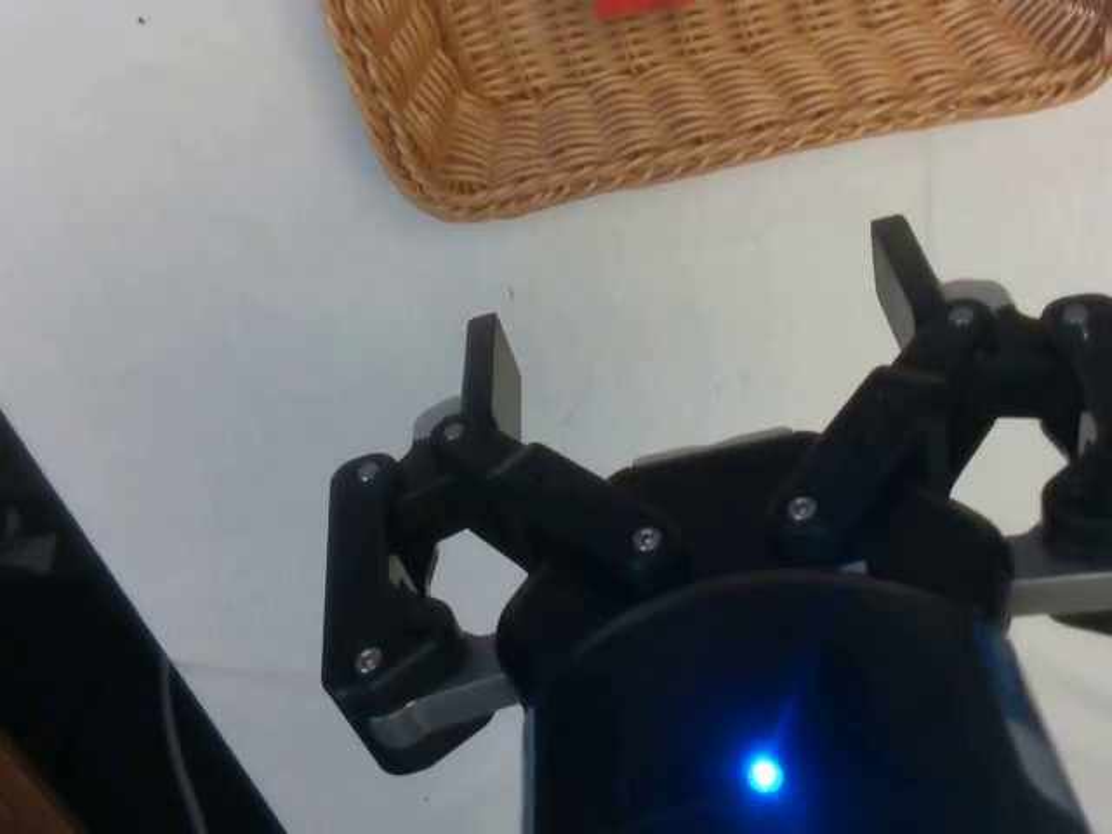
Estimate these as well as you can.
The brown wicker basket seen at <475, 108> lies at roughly 46.2cm from the camera.
